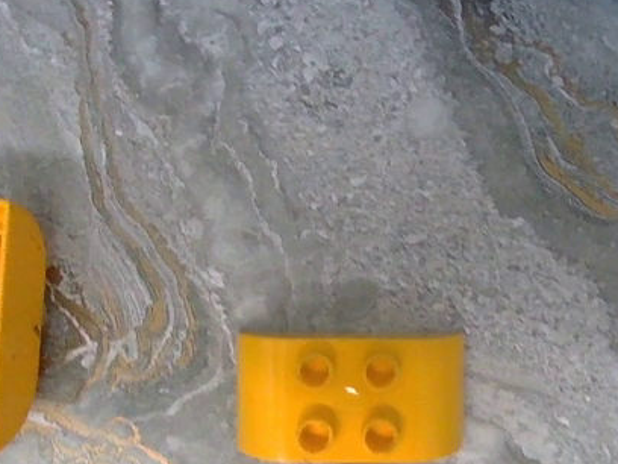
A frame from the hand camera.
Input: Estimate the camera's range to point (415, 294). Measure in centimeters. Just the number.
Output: 16.5
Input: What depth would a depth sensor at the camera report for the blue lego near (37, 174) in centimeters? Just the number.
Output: blue lego not found
